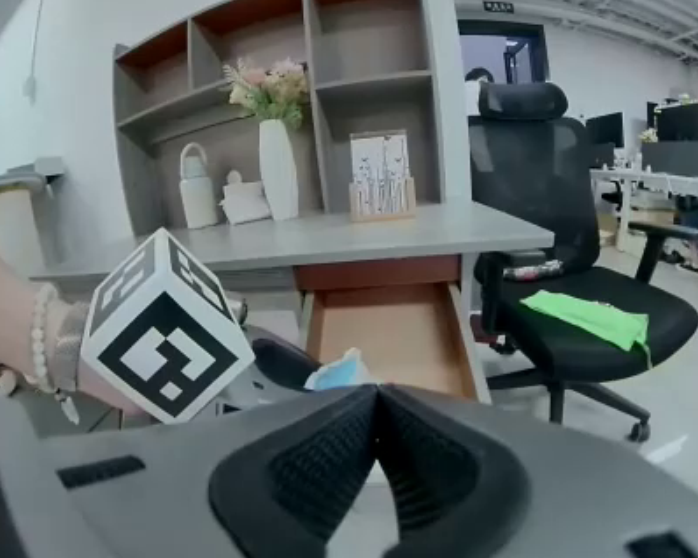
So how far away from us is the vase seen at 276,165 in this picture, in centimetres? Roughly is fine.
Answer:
52
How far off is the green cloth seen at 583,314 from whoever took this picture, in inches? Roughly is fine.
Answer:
19
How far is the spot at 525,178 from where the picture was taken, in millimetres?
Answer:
748
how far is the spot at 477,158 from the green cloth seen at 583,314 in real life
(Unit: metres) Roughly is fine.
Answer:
0.59
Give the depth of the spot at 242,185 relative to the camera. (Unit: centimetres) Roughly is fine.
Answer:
59
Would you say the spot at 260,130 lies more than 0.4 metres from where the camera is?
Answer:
Yes
